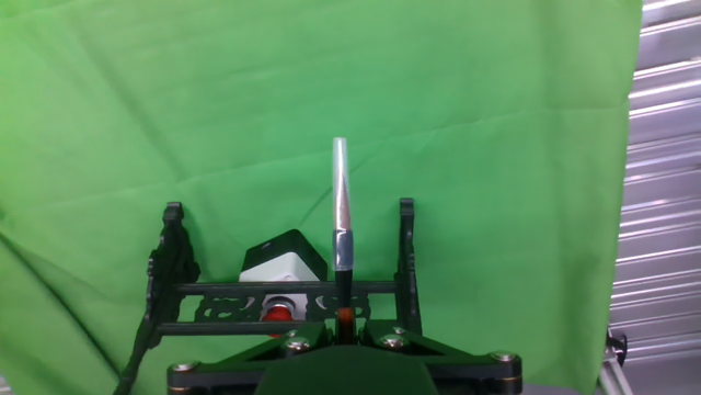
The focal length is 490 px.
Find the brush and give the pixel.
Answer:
[341, 219]

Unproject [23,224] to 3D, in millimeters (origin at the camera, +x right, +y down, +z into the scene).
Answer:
(-353, 33, 531)

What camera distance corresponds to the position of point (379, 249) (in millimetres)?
561

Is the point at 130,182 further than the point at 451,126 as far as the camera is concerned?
Yes

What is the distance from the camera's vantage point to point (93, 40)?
1.358ft

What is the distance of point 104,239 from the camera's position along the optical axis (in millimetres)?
546

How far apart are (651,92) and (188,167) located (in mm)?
439

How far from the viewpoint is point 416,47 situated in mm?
419

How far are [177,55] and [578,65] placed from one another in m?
0.342

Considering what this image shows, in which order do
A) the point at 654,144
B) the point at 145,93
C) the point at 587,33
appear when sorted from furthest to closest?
the point at 654,144 > the point at 145,93 > the point at 587,33

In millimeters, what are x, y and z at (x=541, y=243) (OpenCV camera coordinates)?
(209, 56, 554)

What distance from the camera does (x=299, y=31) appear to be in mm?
410

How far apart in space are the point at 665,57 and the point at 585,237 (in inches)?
7.76

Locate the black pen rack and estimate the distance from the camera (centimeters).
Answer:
[285, 289], 48.5 centimeters

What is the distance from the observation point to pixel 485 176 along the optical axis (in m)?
0.500

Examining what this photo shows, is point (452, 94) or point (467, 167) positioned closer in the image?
point (452, 94)

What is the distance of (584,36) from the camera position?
1.350 ft

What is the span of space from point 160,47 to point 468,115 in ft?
0.907

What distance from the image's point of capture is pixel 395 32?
0.411 m
